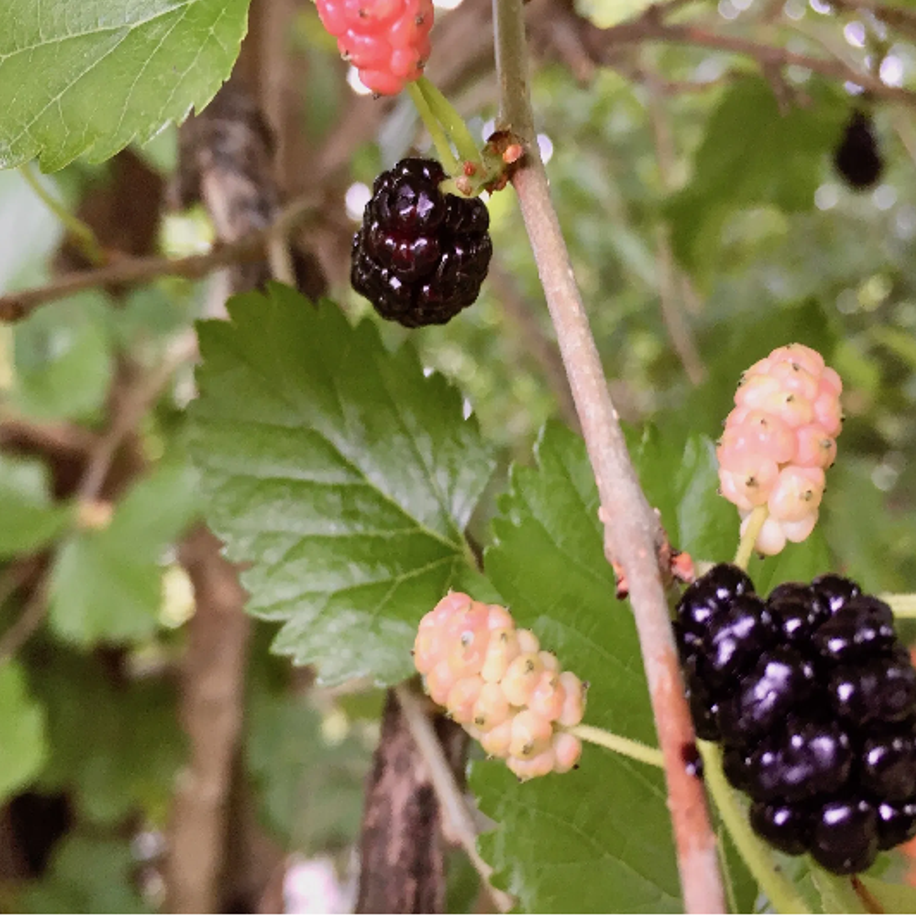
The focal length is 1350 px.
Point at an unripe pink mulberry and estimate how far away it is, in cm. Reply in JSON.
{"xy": [780, 443], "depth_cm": 9.9}
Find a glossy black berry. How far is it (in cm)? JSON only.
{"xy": [420, 247], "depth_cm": 11.6}
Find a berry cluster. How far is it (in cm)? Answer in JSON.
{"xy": [810, 713], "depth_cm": 9.4}
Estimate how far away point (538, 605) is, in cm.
12.8
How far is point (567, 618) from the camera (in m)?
0.129
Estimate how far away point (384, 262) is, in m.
0.118
